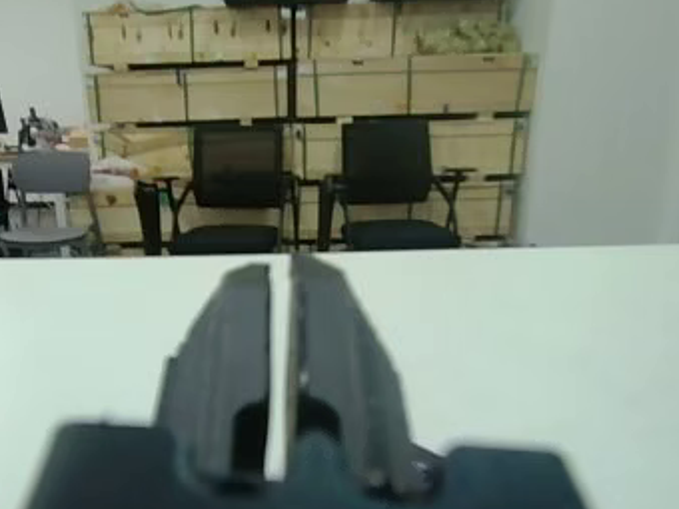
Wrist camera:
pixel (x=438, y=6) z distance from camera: 10.3 feet.
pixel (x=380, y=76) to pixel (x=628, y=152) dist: 4.0 feet.
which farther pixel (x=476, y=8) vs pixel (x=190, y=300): Pixel (x=476, y=8).
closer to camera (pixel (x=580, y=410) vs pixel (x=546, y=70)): Pixel (x=580, y=410).
